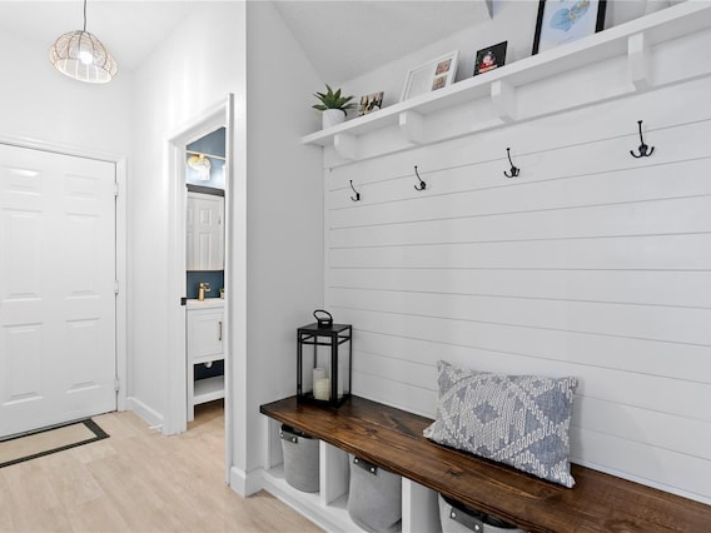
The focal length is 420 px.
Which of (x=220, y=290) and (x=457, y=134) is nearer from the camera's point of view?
(x=457, y=134)

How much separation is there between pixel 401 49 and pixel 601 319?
5.34 feet

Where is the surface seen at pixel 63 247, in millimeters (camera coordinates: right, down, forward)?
(-2202, -146, 3187)

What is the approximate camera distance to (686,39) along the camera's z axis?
1324 millimetres

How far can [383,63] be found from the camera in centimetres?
228

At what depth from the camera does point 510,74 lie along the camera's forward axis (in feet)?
5.23

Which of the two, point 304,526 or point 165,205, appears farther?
point 165,205

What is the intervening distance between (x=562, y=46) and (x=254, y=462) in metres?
2.35

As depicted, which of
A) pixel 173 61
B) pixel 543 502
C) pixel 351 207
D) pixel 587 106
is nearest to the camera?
pixel 543 502

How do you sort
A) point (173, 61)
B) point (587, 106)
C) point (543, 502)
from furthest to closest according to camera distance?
point (173, 61) → point (587, 106) → point (543, 502)

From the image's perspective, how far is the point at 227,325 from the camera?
7.43ft

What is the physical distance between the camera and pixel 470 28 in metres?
1.93

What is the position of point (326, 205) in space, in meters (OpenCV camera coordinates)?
(-0.18, -0.37, 2.57)

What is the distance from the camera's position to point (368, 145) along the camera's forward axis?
2276mm

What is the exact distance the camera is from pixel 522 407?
151 centimetres

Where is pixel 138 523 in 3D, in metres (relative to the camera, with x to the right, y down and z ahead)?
(-1.01, 1.19, 1.96)

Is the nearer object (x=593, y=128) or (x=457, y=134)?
(x=593, y=128)

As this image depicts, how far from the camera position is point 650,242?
1.42 m

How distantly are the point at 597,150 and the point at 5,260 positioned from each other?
3649 mm

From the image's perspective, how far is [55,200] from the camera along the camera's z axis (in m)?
3.16

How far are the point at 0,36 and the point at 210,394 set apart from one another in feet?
9.69

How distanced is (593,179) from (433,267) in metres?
0.79

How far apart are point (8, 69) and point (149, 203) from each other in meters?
1.26
